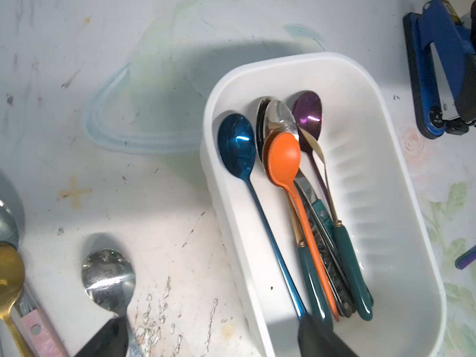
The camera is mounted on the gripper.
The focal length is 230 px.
alignment offset from the gripper's centerline to the white storage box at (392, 166):
Right by 6 inches and up by 0 inches.
finger-to-silver spoon at (109, 276) gap:
4 inches.
distance camera to the white storage box at (392, 166):
8 inches.
